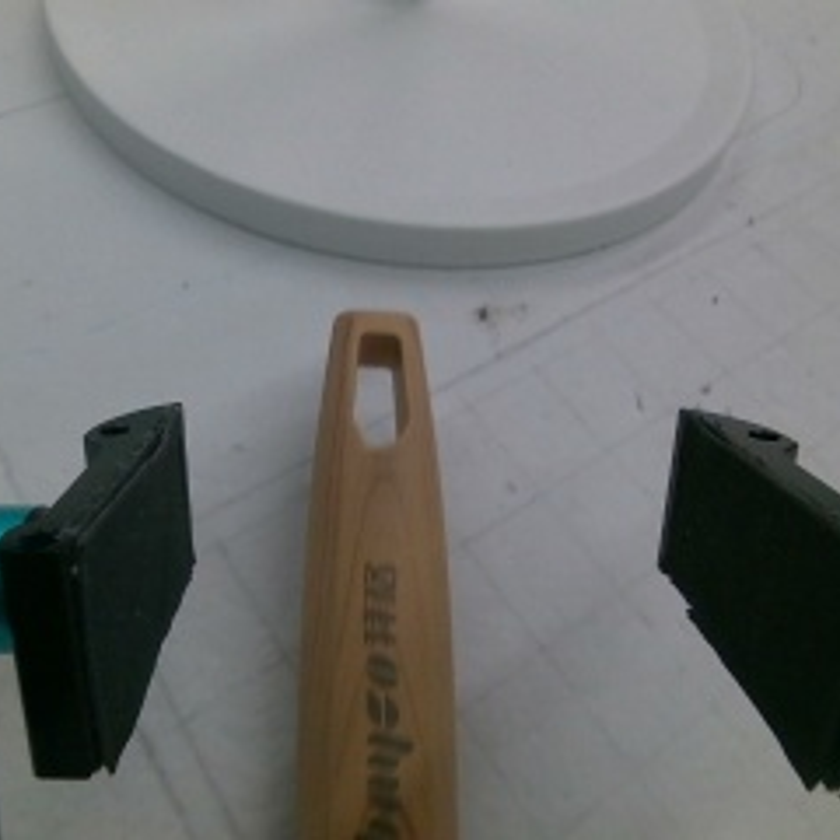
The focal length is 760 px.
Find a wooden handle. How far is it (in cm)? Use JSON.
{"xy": [376, 722], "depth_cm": 10.7}
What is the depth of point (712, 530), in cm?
9.3
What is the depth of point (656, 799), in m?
0.126
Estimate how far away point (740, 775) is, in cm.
12.9
